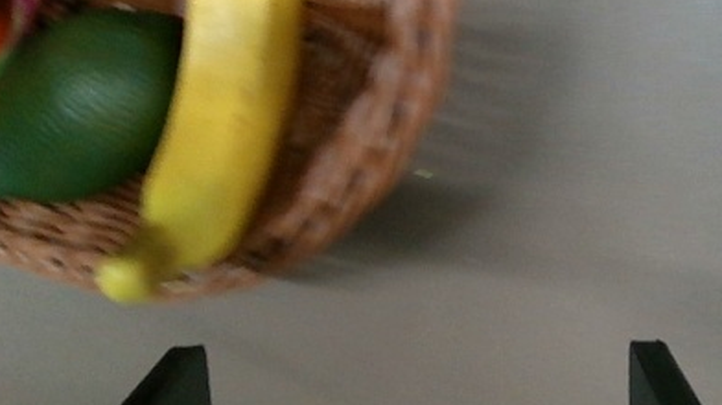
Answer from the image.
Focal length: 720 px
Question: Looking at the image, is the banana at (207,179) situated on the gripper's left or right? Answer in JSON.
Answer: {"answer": "left"}

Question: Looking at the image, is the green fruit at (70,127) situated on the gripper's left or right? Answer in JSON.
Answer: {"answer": "left"}

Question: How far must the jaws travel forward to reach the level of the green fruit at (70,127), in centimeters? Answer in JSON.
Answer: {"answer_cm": 9.3}

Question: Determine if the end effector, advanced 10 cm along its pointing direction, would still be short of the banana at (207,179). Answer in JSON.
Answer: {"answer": false}

